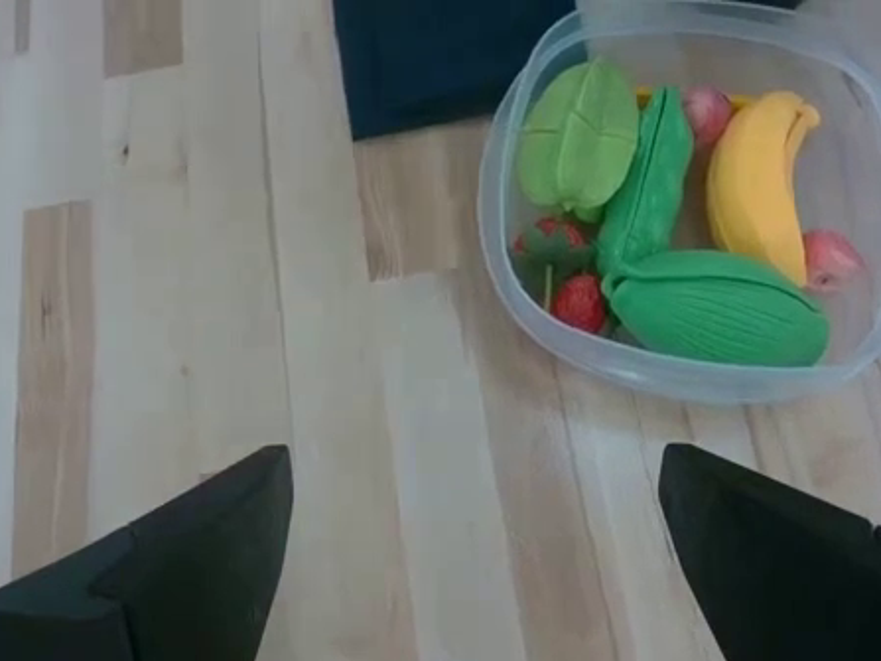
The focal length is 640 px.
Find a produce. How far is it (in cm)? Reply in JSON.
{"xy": [580, 131], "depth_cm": 27.3}
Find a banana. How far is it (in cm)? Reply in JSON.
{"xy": [755, 223], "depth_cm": 26.8}
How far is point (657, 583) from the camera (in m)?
0.267
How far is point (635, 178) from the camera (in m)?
0.273
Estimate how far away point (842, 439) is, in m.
0.276
